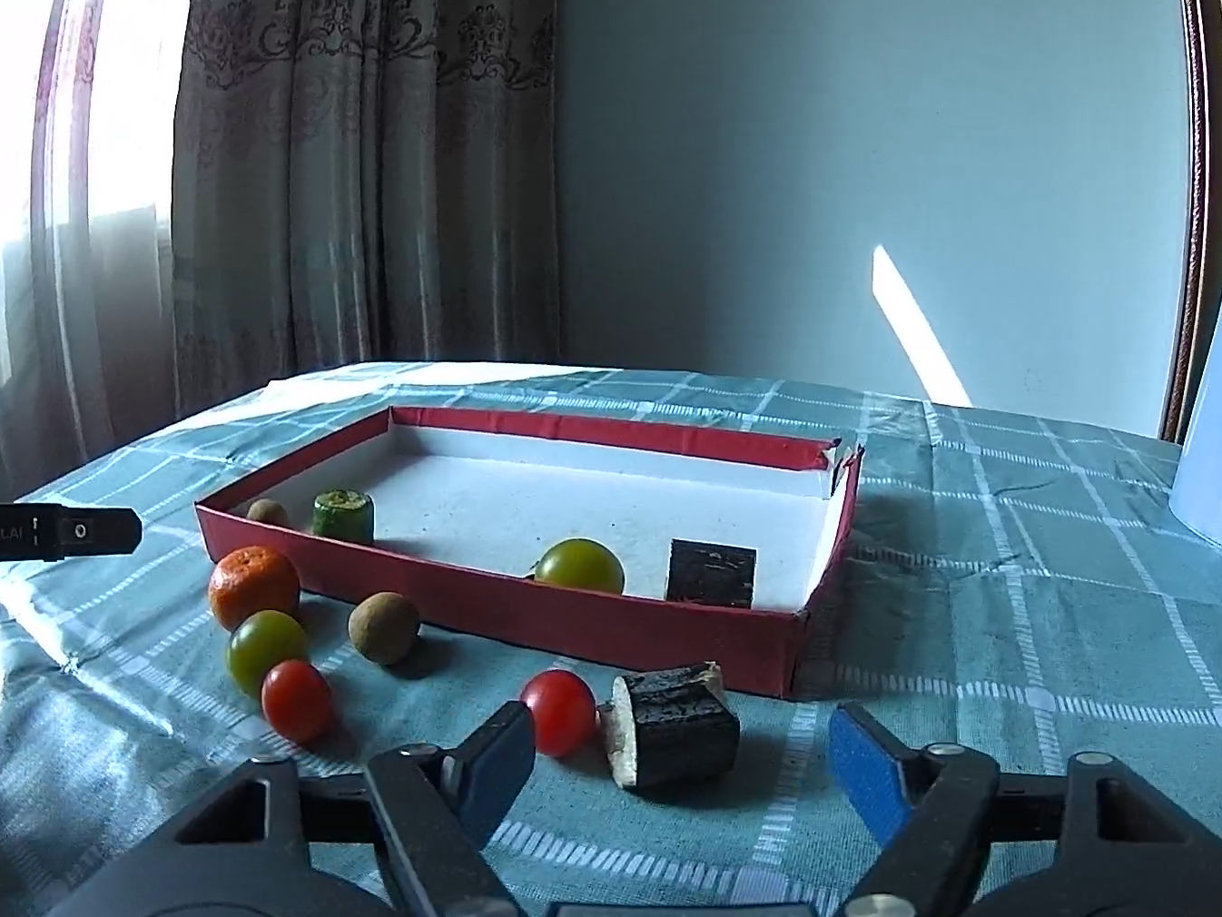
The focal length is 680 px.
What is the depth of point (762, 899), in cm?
15.1
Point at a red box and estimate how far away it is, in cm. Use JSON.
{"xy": [543, 615], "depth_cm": 23.8}
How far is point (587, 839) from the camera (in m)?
0.170
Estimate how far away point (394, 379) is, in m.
0.686
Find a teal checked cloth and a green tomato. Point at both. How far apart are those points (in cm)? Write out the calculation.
Teal checked cloth: pixel (1097, 635), depth ≈ 25.7 cm
Green tomato: pixel (582, 565), depth ≈ 25.7 cm
Offset in the image plane ≈ 22.2 cm
Depth offset = 25.7 - 25.7 = 0.0 cm
Straight-line distance = √(offset in the image plane² + depth offset²) = √(22.2² + 0.0²) = 22.2 cm
